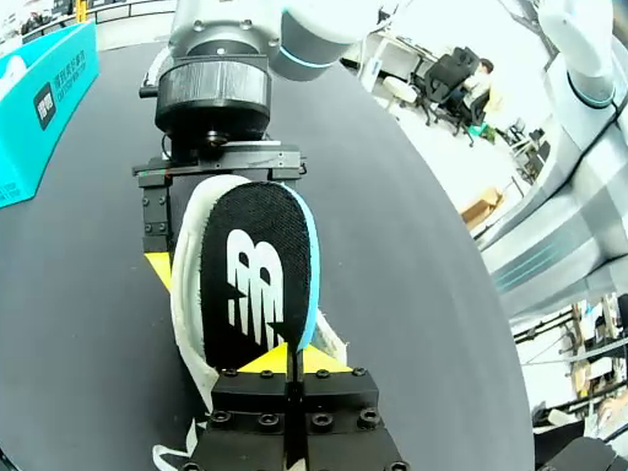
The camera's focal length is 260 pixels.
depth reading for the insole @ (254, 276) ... 11.5 cm
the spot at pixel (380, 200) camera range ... 36.1 cm
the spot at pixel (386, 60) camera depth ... 286.4 cm
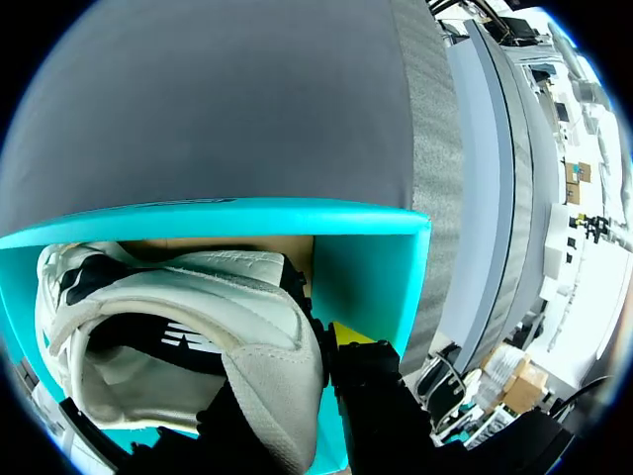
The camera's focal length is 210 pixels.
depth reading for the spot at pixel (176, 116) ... 14.3 cm
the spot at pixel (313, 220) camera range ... 6.2 cm
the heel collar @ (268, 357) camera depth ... 6.2 cm
